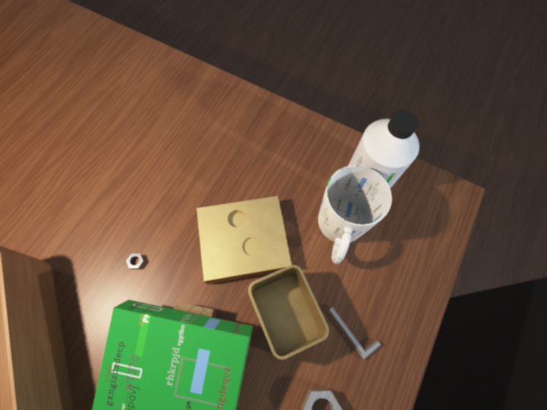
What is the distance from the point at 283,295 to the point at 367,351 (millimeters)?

122

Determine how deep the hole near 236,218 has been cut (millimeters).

9

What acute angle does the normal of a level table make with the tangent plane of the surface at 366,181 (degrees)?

3

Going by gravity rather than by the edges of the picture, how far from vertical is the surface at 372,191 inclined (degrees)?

3

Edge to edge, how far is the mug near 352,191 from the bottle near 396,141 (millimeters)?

9

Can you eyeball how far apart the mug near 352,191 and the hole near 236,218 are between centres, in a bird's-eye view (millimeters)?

147

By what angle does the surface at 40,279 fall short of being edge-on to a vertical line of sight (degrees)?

0

